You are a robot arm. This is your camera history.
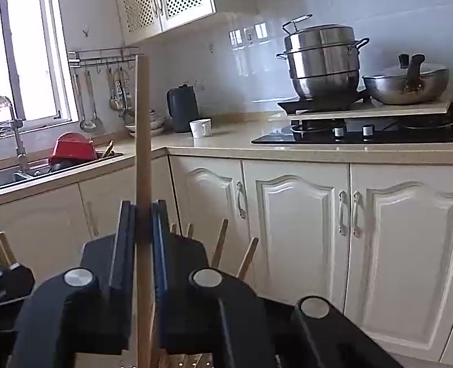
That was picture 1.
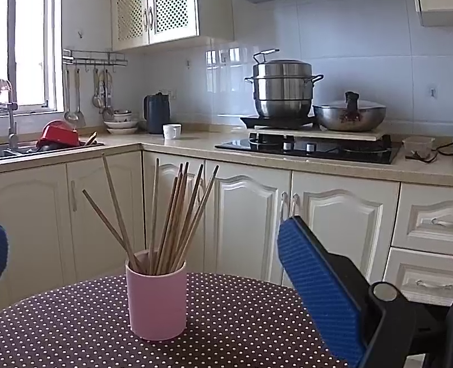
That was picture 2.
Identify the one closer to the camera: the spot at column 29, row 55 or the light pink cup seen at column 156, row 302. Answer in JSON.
{"estimate": "light pink cup seen at column 156, row 302"}

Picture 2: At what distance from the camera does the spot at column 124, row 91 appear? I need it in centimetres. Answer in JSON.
{"estimate_cm": 217.9}

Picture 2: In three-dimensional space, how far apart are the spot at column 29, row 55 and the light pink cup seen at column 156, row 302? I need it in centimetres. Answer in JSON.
{"estimate_cm": 188.9}

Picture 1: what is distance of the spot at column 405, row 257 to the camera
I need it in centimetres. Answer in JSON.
{"estimate_cm": 89.7}

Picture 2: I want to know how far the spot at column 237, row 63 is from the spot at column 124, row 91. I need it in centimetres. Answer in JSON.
{"estimate_cm": 80.0}

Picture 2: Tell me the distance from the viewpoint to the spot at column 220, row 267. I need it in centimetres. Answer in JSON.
{"estimate_cm": 154.2}

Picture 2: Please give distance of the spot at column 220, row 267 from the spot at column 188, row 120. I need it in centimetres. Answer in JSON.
{"estimate_cm": 108.2}

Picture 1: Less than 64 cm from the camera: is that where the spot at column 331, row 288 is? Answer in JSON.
{"estimate": false}

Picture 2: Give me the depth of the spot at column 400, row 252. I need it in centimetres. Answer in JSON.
{"estimate_cm": 105.4}

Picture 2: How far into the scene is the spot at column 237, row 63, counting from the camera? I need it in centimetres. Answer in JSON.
{"estimate_cm": 191.9}

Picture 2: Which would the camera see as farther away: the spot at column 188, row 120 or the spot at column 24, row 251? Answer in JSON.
{"estimate": "spot at column 188, row 120"}

